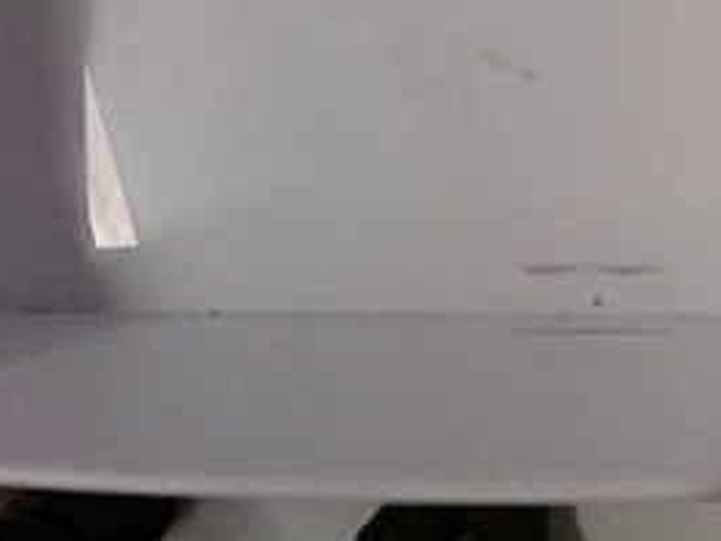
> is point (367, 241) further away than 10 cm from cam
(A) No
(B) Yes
A
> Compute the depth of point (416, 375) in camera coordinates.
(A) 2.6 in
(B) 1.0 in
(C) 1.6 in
A
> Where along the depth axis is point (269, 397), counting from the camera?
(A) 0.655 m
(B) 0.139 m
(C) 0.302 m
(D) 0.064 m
D
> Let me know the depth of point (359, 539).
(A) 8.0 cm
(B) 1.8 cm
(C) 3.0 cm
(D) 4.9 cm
A
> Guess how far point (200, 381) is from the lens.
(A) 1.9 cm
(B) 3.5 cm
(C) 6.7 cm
C
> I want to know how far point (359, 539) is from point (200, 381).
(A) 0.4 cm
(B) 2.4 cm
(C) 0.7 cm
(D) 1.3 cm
B
